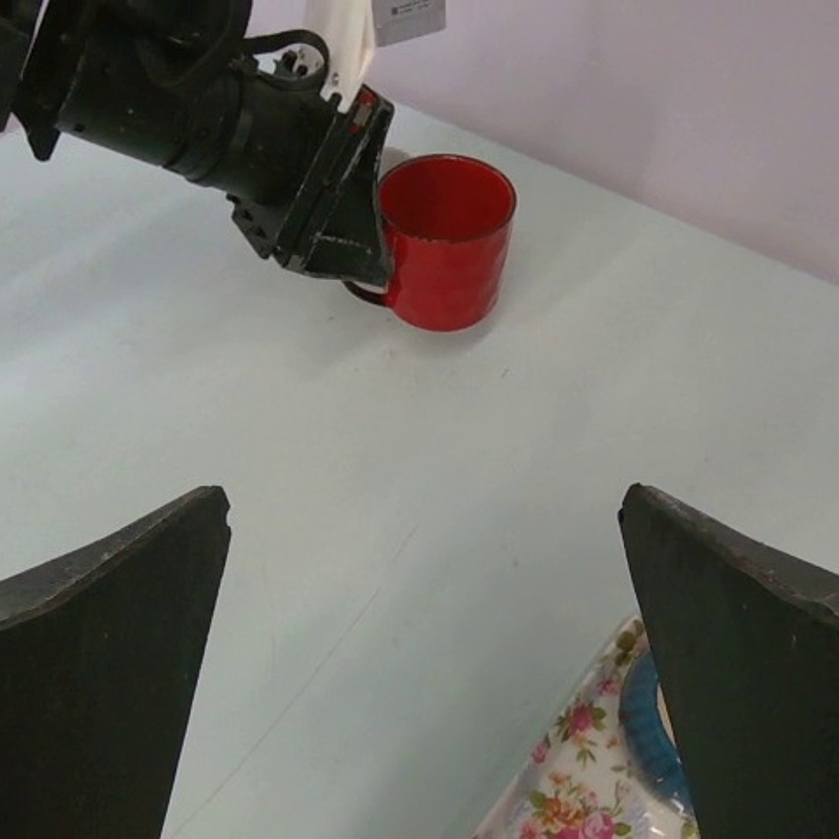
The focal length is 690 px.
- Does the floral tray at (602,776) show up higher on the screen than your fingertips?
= no
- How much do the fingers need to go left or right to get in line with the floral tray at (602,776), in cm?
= 8.9 to the right
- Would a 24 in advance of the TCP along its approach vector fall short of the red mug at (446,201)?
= no
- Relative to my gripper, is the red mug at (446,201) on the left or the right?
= right
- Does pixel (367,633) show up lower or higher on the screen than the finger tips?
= lower
